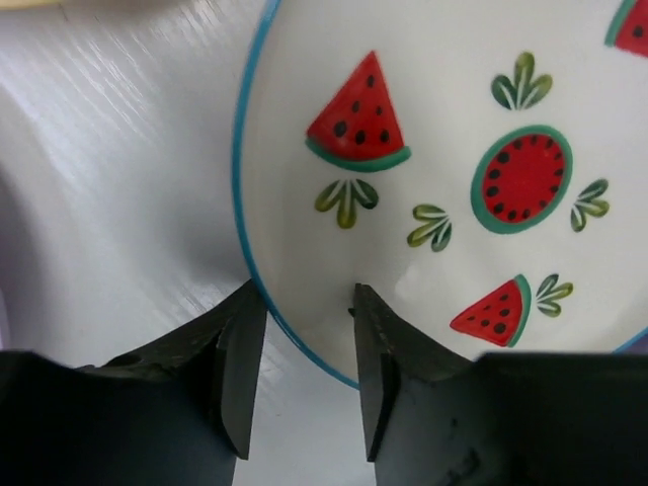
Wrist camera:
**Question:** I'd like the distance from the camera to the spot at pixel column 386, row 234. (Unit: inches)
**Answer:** 5.7

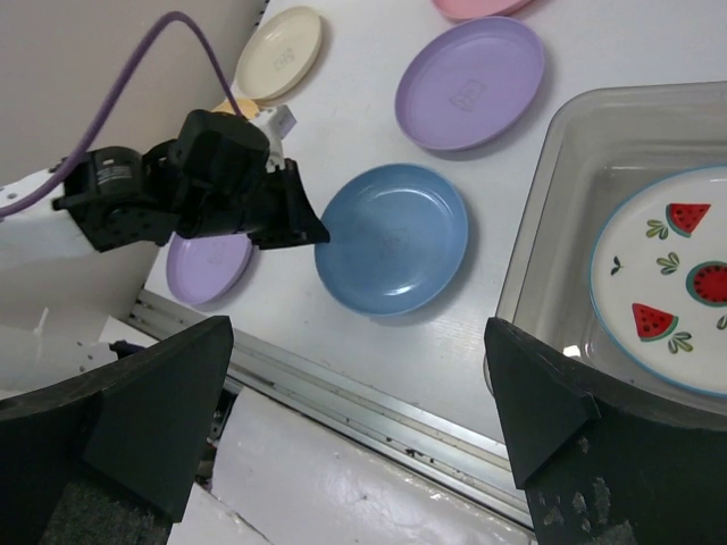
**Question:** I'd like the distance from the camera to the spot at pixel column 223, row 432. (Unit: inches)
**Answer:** 24.5

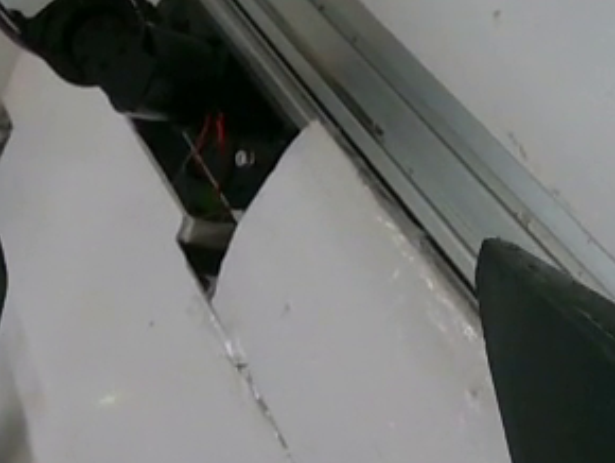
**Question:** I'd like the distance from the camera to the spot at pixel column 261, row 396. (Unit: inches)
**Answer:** 20.1

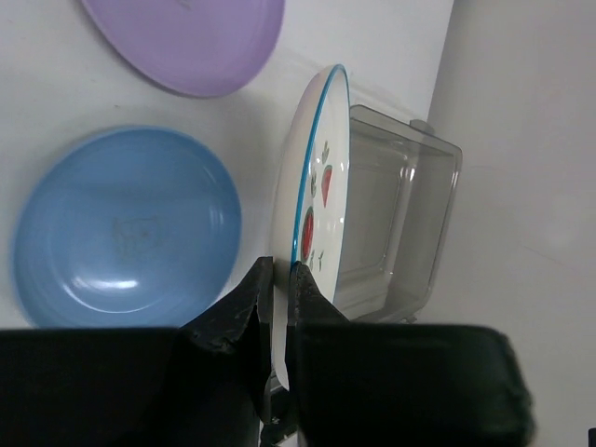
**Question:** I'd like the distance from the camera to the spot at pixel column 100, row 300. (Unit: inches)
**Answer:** 12.3

